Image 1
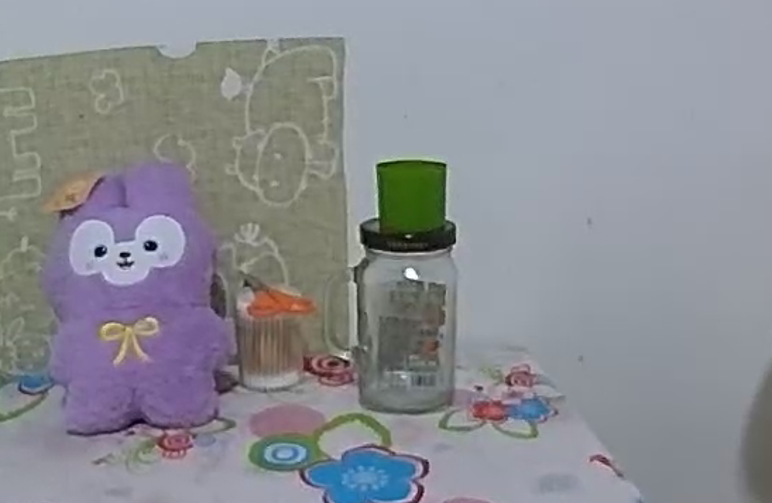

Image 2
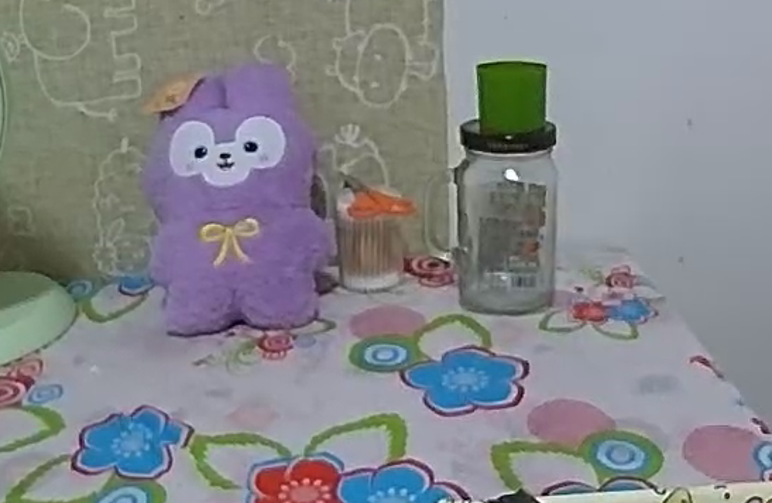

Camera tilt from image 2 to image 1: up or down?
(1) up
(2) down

1

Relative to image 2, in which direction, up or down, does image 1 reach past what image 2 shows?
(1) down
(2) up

2

